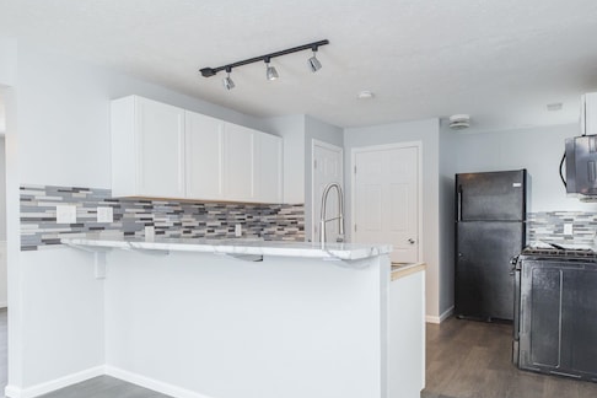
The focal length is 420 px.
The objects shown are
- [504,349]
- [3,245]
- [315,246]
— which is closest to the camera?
[315,246]

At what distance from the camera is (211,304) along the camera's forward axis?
253 centimetres

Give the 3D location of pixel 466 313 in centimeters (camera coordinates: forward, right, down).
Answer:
(466, 195, 134)

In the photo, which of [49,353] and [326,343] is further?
[49,353]

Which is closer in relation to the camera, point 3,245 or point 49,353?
point 49,353

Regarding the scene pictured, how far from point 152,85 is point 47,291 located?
181 centimetres

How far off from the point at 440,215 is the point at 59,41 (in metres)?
3.87

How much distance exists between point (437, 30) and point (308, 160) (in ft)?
7.50

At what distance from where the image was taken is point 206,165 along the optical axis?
3664mm

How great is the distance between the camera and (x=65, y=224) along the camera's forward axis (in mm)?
2979

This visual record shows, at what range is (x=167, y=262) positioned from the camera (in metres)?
2.79

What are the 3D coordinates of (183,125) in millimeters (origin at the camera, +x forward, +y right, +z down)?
(3468, -926, -589)

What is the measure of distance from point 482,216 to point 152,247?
367cm

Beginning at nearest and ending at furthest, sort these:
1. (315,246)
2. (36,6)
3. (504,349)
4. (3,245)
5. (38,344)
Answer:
(315,246) → (36,6) → (38,344) → (504,349) → (3,245)

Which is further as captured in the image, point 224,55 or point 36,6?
point 224,55

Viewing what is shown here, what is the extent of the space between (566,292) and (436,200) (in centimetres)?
191

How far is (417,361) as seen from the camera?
242cm

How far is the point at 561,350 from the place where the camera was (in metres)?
2.89

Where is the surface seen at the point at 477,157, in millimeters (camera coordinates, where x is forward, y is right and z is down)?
(5390, 2367, -541)

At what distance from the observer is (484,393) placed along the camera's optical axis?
2667 millimetres

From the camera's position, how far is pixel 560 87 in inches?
138

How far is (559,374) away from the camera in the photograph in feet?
9.47

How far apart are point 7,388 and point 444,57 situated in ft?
12.2
